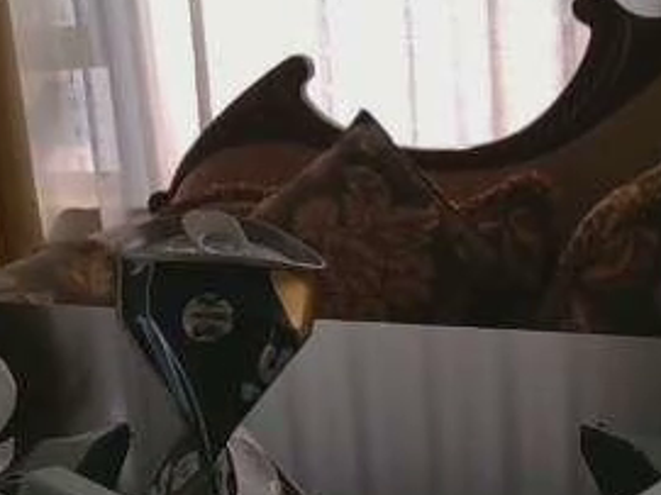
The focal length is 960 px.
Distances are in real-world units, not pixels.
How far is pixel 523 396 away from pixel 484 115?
193.6cm

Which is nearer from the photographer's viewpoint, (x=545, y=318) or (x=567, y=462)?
(x=567, y=462)

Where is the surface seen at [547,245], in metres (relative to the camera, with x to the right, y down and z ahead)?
(0.329, -0.004, 1.455)

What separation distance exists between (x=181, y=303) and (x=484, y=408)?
6.80 inches

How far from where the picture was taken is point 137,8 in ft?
8.303

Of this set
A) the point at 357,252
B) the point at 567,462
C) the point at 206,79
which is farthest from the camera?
the point at 206,79

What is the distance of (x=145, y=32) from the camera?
2.538m

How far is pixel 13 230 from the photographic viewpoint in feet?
8.992

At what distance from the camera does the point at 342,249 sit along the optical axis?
1.397 m

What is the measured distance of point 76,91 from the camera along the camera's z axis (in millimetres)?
2676

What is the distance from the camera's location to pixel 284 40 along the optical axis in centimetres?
237.9

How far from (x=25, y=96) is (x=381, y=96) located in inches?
42.74

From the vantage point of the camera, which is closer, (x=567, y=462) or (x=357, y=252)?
(x=567, y=462)

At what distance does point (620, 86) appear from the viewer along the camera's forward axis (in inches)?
61.48

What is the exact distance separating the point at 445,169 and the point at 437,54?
66.2 cm

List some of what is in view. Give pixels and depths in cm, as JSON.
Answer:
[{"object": "can", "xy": [203, 364], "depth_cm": 23.3}]

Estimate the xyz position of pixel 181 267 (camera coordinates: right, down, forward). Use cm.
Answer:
(-3.6, 0.5, 23.2)

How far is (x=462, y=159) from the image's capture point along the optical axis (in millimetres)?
1672
